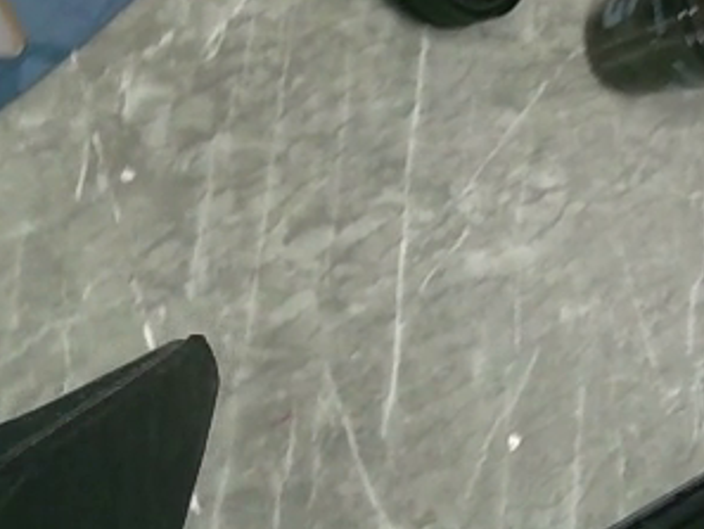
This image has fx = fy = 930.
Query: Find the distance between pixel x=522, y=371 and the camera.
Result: 51.4 cm
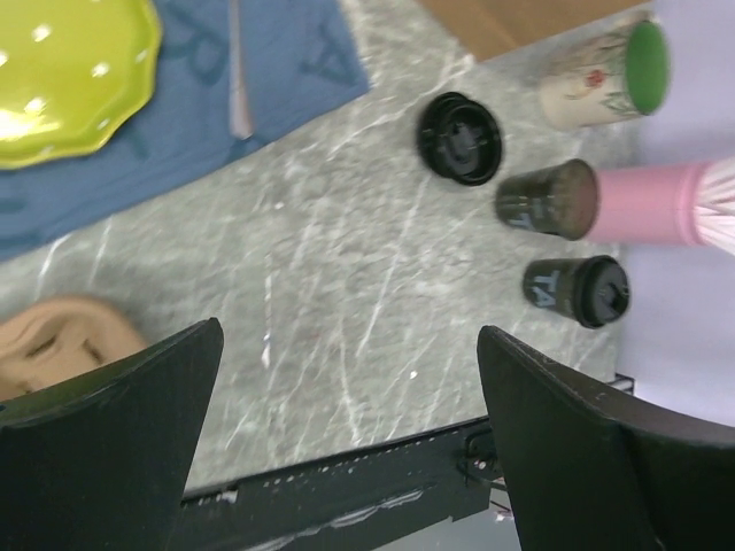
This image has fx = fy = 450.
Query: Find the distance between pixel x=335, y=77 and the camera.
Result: 42.2 cm
